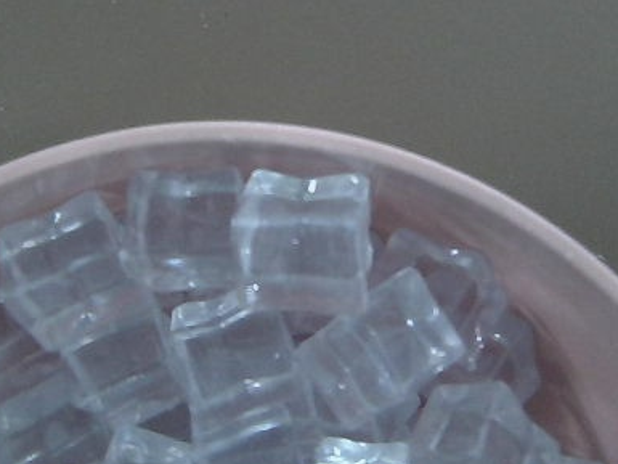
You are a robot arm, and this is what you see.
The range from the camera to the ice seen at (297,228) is 141 mm.
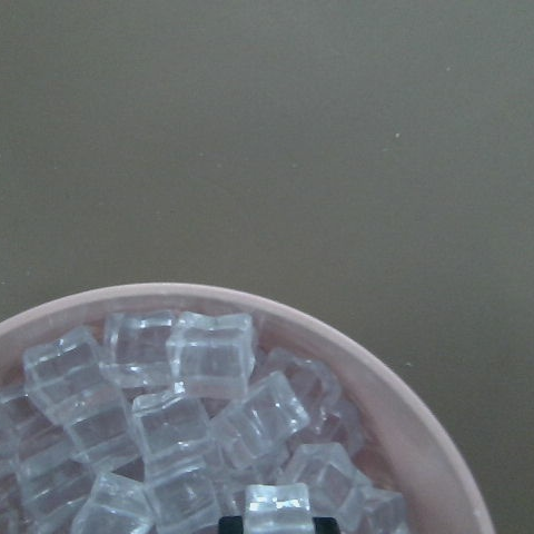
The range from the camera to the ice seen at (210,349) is 160 mm.
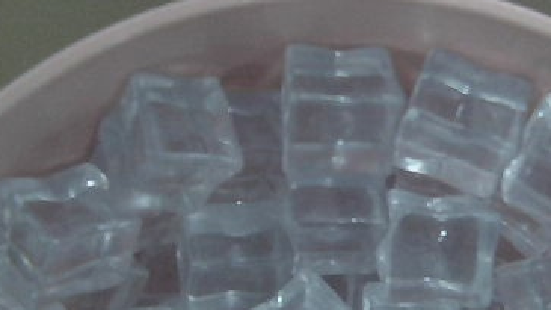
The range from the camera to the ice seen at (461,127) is 148 mm.
